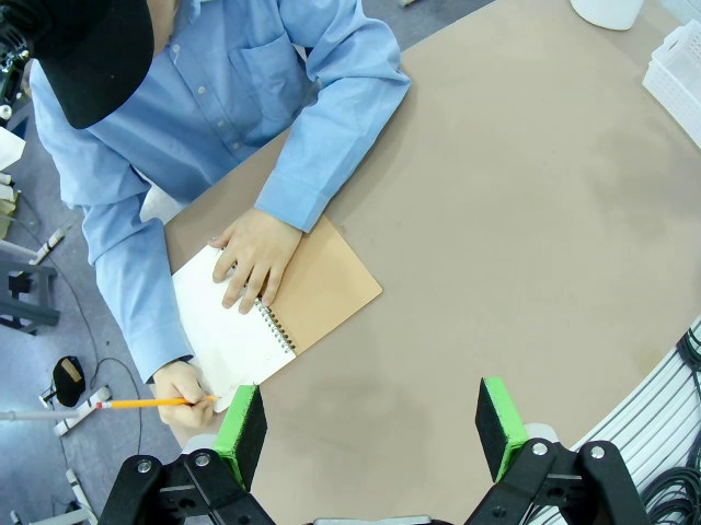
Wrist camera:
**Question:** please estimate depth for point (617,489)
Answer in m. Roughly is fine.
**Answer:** 0.07 meters

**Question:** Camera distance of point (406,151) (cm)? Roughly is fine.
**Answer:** 53 centimeters

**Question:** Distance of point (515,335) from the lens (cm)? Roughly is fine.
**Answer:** 45 centimeters

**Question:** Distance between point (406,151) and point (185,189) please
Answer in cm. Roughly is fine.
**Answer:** 37 centimeters

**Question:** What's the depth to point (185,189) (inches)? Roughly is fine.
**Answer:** 25 inches

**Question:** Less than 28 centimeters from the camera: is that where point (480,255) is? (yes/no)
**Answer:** No

